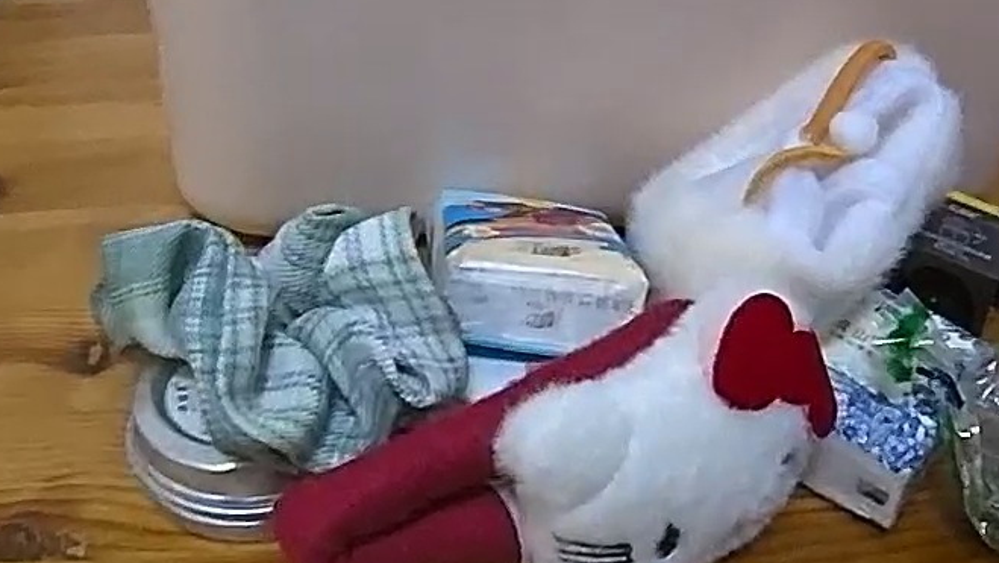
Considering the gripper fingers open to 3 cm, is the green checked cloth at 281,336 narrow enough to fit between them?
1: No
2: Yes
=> 1
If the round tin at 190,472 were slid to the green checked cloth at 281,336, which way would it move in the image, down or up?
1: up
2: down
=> 1
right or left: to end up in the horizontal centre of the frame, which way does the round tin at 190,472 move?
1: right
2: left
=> 1
